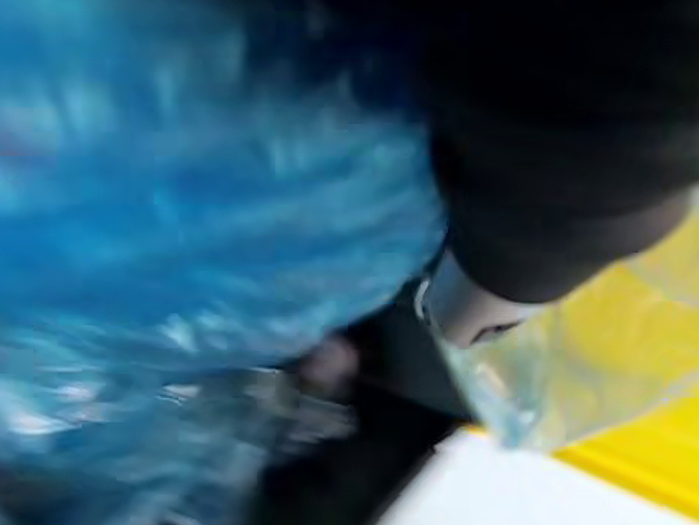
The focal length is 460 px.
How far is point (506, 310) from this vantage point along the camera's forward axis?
91 mm

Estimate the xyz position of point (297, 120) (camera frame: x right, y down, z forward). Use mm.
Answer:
(-9, -26, 88)

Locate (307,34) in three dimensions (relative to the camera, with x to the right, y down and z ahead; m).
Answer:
(-0.006, -0.036, 0.077)

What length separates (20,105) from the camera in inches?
2.87

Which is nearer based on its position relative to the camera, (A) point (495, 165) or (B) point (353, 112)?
(A) point (495, 165)

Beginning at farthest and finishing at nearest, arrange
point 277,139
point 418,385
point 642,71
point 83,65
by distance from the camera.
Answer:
point 418,385, point 277,139, point 83,65, point 642,71

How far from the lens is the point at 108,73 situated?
2.82 inches

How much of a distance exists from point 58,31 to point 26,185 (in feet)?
0.111

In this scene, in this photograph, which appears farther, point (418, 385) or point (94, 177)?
point (418, 385)

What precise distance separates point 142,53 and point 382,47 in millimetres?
37

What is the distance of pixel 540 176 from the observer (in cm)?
5.7

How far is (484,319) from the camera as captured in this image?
98 millimetres

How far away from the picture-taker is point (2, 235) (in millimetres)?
110

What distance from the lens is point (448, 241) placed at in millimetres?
93

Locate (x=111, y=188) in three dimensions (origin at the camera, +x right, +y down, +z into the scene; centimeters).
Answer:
(-4.5, -1.4, 9.2)

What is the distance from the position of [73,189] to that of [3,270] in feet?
0.141

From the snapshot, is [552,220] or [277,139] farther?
[277,139]

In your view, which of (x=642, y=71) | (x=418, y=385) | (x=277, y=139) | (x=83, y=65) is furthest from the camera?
(x=418, y=385)

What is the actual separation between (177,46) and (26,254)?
70 mm

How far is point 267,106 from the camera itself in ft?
0.278

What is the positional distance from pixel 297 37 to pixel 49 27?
3.4 centimetres

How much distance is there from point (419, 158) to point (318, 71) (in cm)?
2.8

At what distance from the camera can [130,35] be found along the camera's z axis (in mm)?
69
